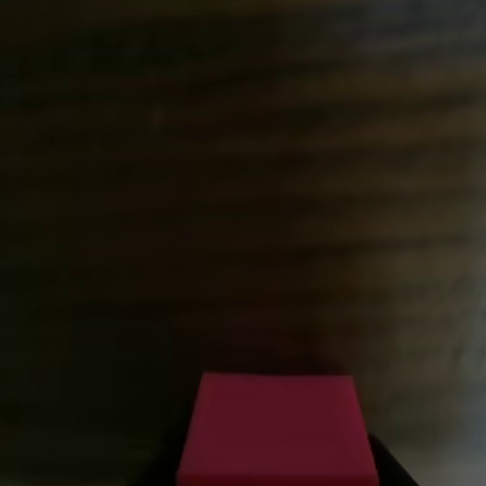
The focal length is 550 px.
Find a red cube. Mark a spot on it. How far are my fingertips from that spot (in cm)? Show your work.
Where the fingertips would meet: at (271, 464), depth ≈ 9.7 cm
Red cube: at (277, 478), depth ≈ 7.3 cm
Ahead = object depth - fingertip depth = 7.3 - 9.7 = -2.4 cm
Right of the fingertips ≈ 0.1 cm
Down from the fingertips ≈ -0.7 cm
Total distance = sqrt(ahead^2 + right^2 + down^2) = sqrt((-2.4)^2 + 0.1^2 + (-0.7)^2) = 2.5 cm
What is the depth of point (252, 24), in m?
0.081
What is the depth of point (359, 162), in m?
0.087
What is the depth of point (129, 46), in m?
0.082
